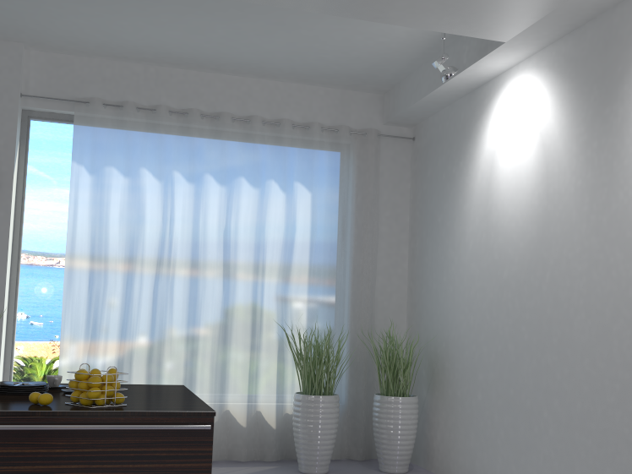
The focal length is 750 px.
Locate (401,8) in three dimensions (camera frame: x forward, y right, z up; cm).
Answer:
(467, 53, 141)

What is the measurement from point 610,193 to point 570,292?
2.25 ft

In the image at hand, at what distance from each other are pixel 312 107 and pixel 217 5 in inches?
74.5

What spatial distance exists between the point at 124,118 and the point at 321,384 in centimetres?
287

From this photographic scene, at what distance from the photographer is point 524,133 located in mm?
5401

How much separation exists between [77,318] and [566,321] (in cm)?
393

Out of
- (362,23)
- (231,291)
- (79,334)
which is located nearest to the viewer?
(362,23)

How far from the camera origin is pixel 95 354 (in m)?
6.34

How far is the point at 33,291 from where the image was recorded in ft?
21.1

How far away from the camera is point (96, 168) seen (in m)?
6.45

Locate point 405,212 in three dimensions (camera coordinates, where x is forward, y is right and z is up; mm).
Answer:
(7320, 868, 238)

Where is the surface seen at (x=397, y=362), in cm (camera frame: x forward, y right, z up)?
(646, 71, -108)

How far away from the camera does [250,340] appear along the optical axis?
6.66 metres

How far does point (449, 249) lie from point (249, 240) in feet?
5.82

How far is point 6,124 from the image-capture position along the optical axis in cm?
624

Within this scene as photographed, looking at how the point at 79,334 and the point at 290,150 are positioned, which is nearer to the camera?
the point at 79,334

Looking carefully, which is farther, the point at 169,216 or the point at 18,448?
the point at 169,216

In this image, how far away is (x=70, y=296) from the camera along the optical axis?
6.33 metres

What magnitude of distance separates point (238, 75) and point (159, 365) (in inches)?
107

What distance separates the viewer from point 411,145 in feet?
24.3

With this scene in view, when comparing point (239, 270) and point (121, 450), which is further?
point (239, 270)

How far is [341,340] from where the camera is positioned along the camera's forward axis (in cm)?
658

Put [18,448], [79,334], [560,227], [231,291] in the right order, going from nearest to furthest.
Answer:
[18,448] < [560,227] < [79,334] < [231,291]
